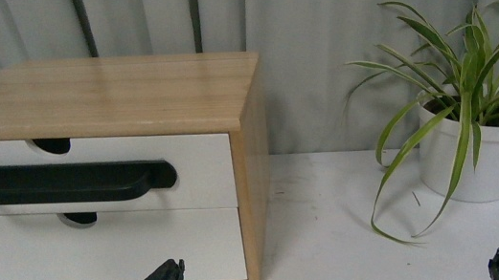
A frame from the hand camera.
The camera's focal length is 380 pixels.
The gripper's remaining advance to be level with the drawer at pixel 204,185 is 22.7 cm.
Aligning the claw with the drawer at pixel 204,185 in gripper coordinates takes 8.8 cm left and 11.6 cm down.
